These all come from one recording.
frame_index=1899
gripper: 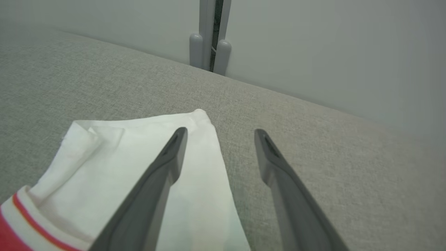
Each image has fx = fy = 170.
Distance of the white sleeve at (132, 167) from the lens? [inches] It's 5.5 in away.
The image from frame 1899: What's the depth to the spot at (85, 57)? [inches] Looks like 8.7 in.
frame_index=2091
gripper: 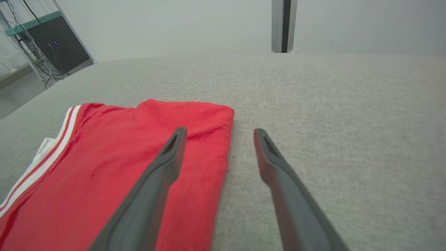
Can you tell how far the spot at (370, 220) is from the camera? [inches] Looks like 4.3 in.
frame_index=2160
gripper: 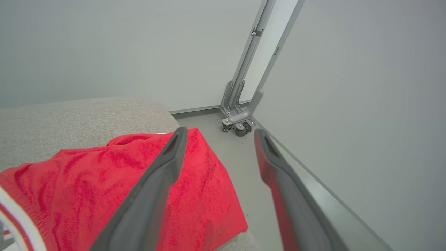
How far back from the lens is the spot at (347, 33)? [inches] Around 20.0 in.
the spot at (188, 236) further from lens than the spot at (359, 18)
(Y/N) N.
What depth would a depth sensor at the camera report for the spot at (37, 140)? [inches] The depth is 9.4 in.
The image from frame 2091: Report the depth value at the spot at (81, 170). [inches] The depth is 5.9 in.
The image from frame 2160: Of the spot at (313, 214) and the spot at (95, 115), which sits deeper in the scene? It would be the spot at (95, 115).
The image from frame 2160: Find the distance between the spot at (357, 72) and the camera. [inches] It's about 19.7 in away.
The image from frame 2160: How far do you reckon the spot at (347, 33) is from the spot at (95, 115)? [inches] I'd say 27.3 in.
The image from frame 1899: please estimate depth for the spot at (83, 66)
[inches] Maybe 8.3 in.
